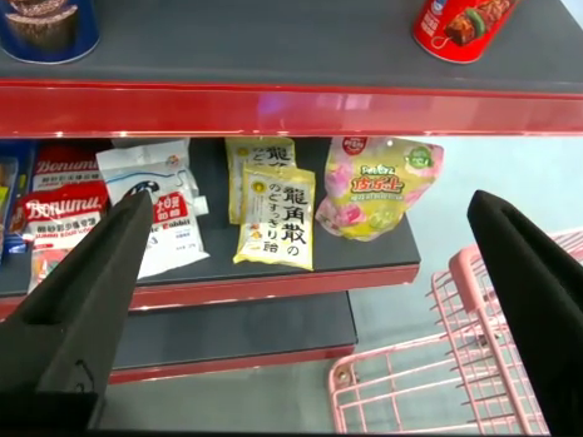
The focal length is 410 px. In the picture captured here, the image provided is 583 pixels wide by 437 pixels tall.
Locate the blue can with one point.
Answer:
[42, 24]

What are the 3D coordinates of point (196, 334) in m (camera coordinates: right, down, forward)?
(-0.233, 0.284, 0.992)

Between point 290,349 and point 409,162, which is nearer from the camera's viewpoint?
point 409,162

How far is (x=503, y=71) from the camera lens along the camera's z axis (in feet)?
1.24

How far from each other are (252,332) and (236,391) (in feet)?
0.54

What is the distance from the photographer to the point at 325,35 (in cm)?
35.2

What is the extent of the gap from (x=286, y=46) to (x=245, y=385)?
0.92 meters

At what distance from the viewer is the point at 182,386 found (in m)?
1.02

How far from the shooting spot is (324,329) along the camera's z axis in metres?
1.05

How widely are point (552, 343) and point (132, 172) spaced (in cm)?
65.9

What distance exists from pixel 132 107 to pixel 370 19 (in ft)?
0.75

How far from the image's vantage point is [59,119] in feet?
0.96

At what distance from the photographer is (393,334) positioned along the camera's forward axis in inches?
46.10

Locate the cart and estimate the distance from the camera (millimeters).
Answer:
(464, 281), 506 millimeters

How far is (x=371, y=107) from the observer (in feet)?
1.14

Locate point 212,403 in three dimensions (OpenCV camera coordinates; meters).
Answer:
(-0.199, 0.464, 1.018)

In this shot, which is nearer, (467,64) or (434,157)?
(467,64)

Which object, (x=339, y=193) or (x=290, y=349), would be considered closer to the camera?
(x=339, y=193)

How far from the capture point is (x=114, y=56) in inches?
11.44
